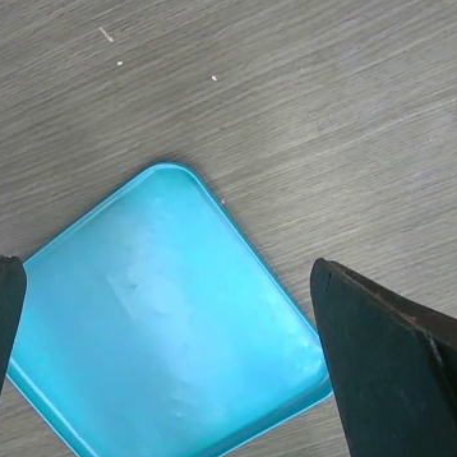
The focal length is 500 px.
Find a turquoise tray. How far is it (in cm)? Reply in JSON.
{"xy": [164, 350], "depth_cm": 33.1}
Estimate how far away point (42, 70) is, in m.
0.296
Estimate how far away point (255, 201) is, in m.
0.302
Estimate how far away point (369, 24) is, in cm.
27.2
